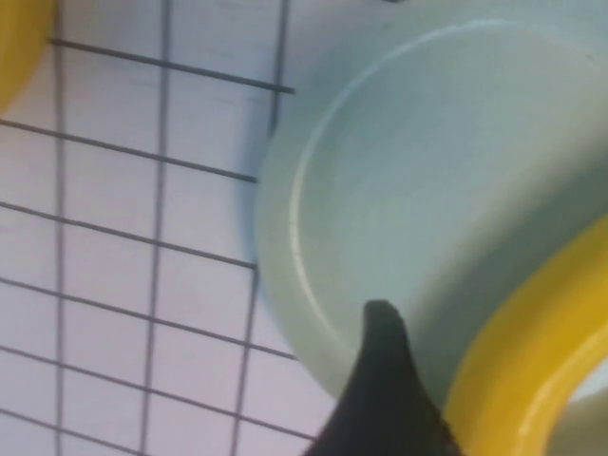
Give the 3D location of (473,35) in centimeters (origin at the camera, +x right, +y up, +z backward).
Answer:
(6.4, 7.6, -21.5)

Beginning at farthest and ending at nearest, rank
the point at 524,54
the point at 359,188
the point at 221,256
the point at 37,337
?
1. the point at 37,337
2. the point at 221,256
3. the point at 359,188
4. the point at 524,54

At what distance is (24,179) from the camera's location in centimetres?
27.4

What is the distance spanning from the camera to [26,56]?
0.231 meters

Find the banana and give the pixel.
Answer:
(531, 351)

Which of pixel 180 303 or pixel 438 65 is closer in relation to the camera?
pixel 438 65

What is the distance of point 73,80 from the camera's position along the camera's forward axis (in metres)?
0.255

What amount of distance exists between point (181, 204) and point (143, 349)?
0.079 metres

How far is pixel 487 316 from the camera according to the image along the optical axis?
0.805 feet

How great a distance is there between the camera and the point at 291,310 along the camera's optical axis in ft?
0.855

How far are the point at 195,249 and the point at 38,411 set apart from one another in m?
0.134

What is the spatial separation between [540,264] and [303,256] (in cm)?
9.8

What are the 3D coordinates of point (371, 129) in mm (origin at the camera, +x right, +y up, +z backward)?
(28, 45, -232)

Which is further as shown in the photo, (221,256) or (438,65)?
(221,256)

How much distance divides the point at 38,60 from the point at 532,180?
0.712 ft

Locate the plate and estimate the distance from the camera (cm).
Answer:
(409, 172), 23.5 cm

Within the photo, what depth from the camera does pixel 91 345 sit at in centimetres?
29.4

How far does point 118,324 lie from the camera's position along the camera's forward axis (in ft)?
0.944

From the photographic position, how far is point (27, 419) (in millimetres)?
314
